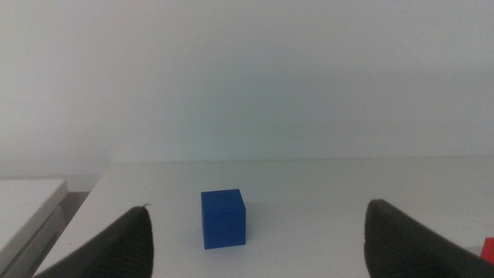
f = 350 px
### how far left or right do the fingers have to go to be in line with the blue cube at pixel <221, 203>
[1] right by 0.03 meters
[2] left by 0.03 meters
[2] left by 0.03 meters

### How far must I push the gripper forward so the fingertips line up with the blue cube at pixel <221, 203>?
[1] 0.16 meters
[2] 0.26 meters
[2] 0.26 meters

